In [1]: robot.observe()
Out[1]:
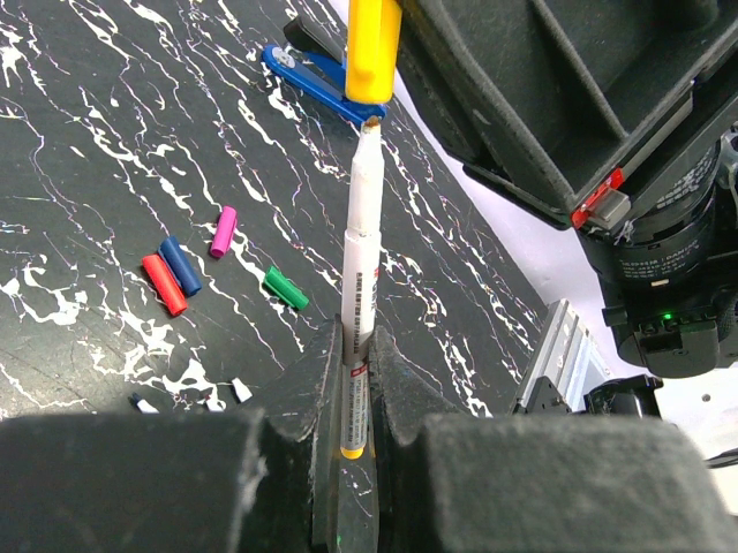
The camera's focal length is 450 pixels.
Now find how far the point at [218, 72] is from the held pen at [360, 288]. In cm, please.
38.6 centimeters.

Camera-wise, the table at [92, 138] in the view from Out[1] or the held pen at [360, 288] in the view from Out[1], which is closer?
The held pen.

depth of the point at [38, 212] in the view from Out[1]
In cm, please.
27.3 centimeters.

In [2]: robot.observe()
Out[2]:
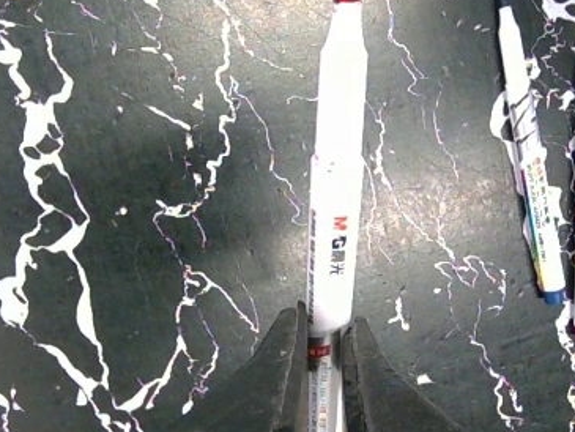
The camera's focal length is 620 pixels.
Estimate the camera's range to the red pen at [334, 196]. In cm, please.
12.0 centimeters.

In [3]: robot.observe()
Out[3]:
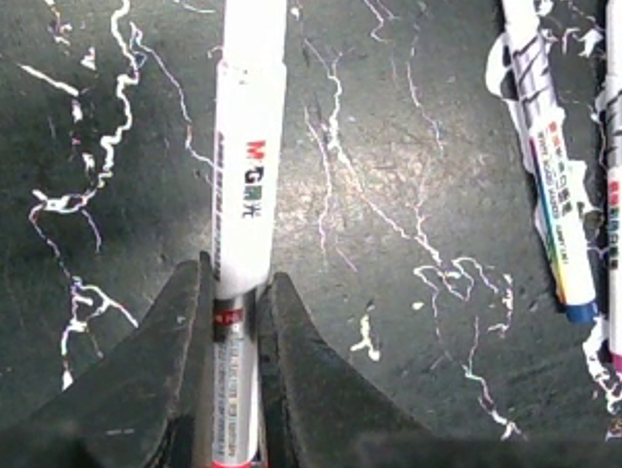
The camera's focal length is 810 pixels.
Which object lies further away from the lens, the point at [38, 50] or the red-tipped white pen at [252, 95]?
The point at [38, 50].

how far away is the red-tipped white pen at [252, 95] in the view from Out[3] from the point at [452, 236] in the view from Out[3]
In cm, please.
15.9 centimeters.

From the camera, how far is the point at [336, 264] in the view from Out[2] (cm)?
12.8 centimeters.

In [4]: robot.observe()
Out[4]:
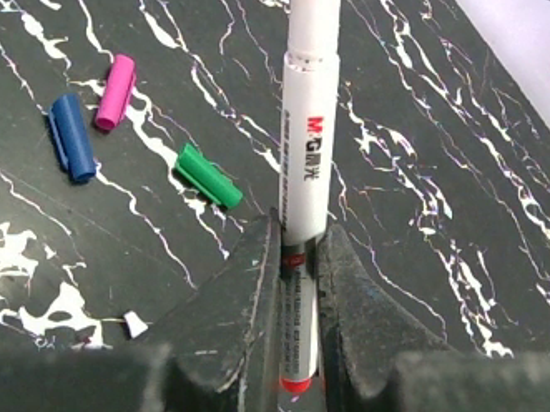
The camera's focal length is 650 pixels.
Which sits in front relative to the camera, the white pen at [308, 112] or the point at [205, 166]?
The white pen at [308, 112].

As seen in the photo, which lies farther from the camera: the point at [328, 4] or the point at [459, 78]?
The point at [459, 78].

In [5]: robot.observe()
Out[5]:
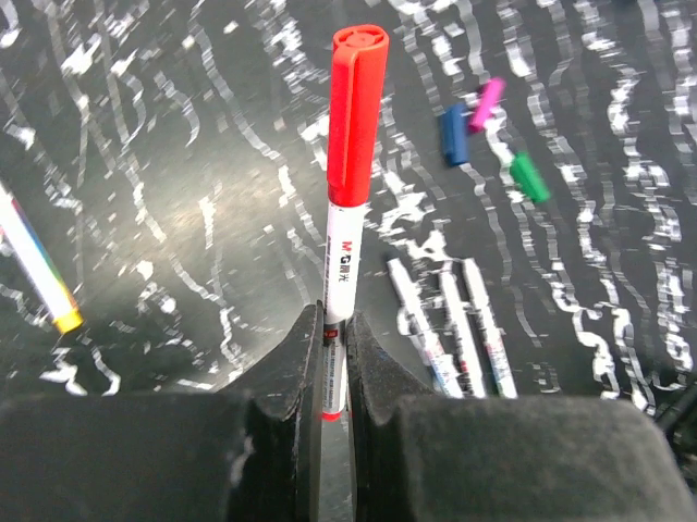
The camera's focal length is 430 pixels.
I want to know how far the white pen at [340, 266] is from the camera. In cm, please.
12.5 centimeters.

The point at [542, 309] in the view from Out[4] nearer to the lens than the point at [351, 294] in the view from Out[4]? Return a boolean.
False

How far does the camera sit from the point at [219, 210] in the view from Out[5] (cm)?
23.7 centimeters.

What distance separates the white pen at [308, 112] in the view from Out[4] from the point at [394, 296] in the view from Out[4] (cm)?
31.0 centimeters.

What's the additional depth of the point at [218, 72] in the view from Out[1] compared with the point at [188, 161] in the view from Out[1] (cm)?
6.7 centimeters.

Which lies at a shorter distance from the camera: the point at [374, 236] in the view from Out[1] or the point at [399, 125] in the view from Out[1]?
The point at [374, 236] in the view from Out[1].

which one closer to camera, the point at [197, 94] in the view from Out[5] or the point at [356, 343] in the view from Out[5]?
The point at [356, 343] in the view from Out[5].

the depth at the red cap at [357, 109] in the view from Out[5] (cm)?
9.4 centimeters.

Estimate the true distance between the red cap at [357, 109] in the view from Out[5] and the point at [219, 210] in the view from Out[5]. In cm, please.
16.0 centimeters.

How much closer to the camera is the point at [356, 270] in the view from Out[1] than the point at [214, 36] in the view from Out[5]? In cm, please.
11.5 centimeters.

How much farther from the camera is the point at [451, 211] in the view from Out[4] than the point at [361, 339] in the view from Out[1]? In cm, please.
34.2 centimeters.

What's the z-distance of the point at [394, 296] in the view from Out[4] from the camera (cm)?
40.9 centimeters.

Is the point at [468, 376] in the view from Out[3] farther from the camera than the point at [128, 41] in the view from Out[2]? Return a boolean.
True

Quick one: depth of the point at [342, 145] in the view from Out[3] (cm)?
24.7 centimeters.

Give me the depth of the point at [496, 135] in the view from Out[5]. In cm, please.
32.5 centimeters.

